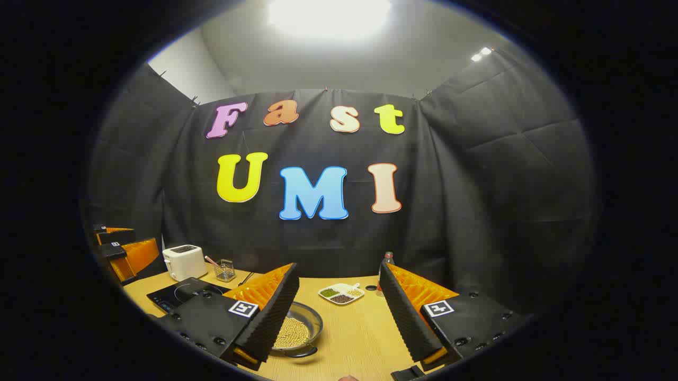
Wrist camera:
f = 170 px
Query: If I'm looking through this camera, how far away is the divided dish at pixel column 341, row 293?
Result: 578mm, roughly.
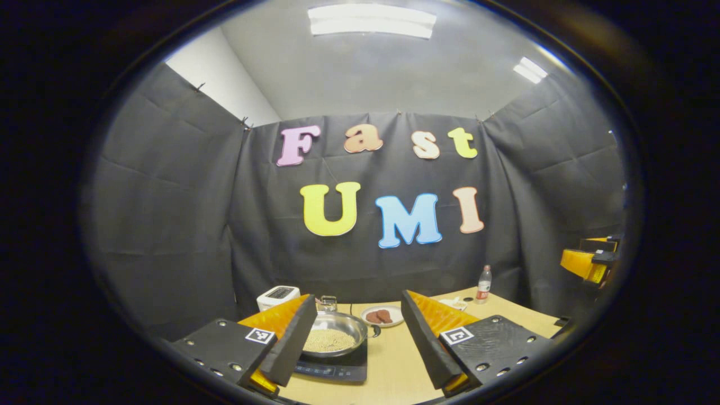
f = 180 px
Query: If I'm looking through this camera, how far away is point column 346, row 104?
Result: 2266mm, roughly.
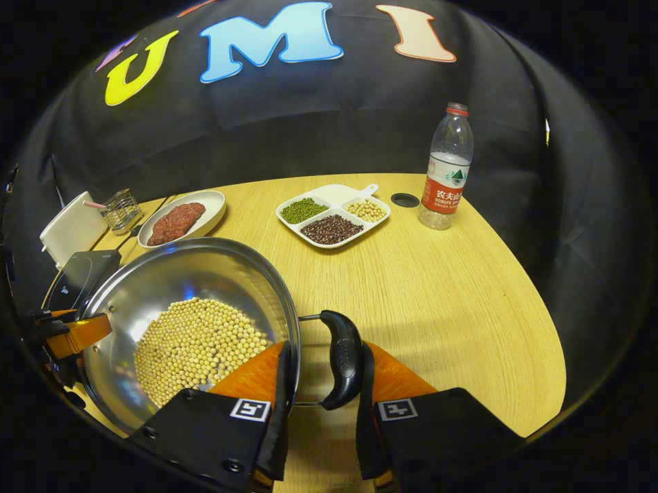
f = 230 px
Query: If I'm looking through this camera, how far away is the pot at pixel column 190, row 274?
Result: 214mm, roughly.
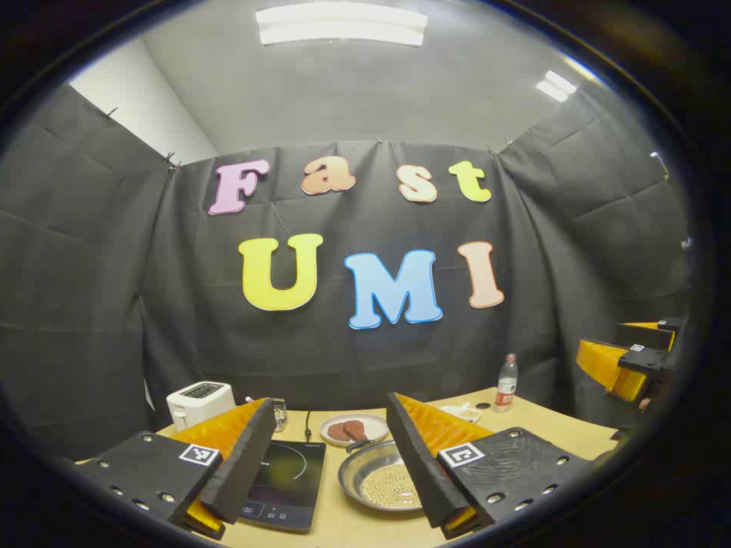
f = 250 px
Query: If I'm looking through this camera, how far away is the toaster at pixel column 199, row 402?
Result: 446mm, roughly.
